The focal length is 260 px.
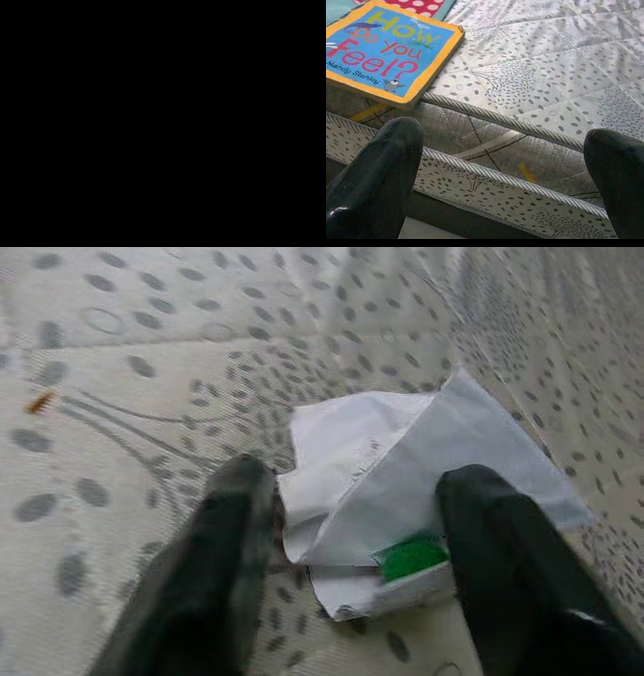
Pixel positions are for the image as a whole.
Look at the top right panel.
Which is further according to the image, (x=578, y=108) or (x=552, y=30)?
(x=552, y=30)

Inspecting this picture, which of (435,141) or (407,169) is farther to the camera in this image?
(435,141)

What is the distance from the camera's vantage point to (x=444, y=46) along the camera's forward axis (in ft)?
1.185

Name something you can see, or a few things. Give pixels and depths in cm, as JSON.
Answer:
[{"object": "book", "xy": [373, 49], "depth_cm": 33.2}]

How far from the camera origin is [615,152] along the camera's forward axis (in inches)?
3.13

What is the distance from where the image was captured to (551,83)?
36.1 cm

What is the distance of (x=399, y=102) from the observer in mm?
280

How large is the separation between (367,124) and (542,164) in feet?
0.750

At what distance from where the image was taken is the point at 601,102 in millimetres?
350

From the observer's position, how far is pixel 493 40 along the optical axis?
0.413m

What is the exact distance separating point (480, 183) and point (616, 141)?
28.3 centimetres

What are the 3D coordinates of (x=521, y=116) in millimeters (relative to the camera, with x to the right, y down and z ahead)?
(44, -4, 312)

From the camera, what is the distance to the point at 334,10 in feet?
1.248

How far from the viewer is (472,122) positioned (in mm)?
304

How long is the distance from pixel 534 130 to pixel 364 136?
0.749ft

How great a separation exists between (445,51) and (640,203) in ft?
1.064

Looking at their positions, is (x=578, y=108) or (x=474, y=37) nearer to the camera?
(x=578, y=108)

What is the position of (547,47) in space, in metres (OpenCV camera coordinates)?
(0.103, -0.117, 0.421)
